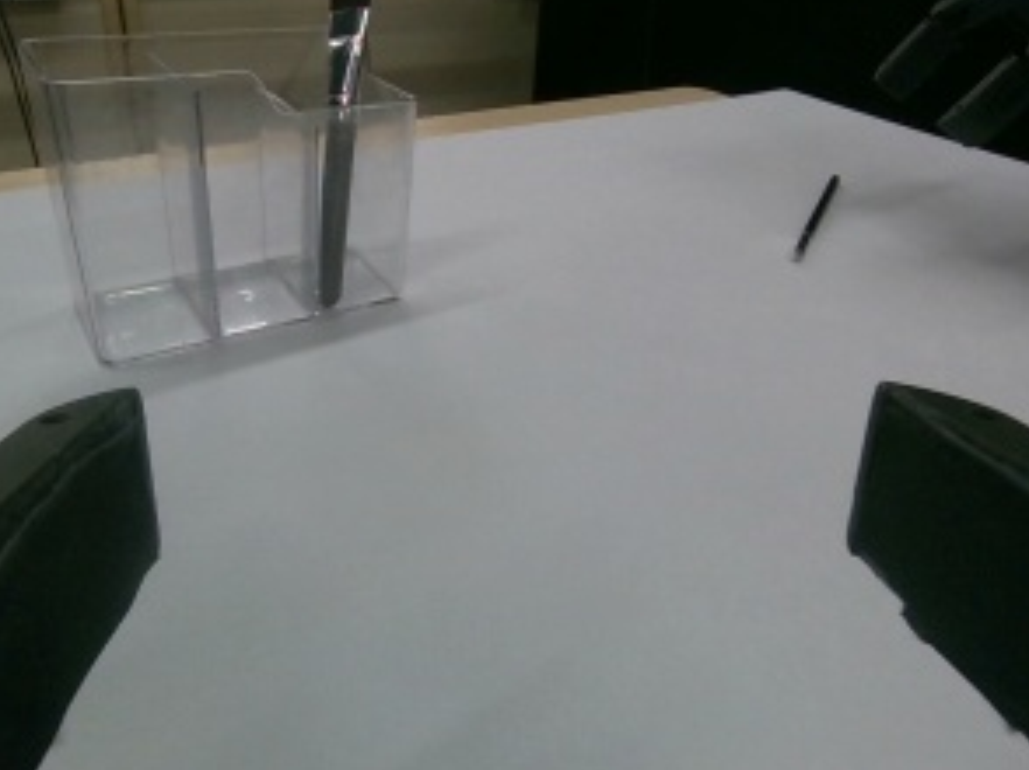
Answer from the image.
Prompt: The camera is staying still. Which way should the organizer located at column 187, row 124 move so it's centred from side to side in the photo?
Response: right

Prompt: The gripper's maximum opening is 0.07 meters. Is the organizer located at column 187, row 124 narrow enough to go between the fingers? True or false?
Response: false

